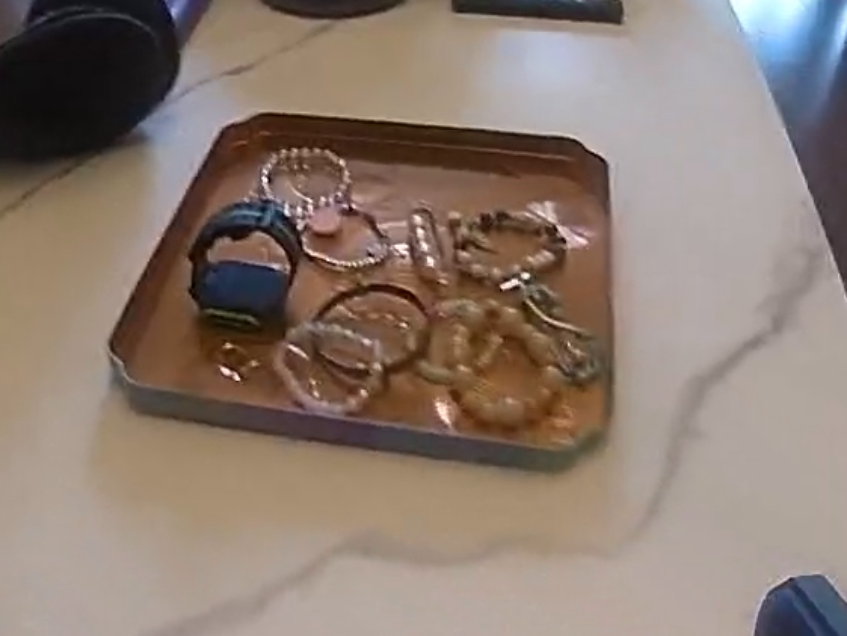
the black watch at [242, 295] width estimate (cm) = 6.1
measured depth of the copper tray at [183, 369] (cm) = 47.8
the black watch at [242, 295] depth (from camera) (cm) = 49.4
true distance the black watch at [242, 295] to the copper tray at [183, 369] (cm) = 5.1
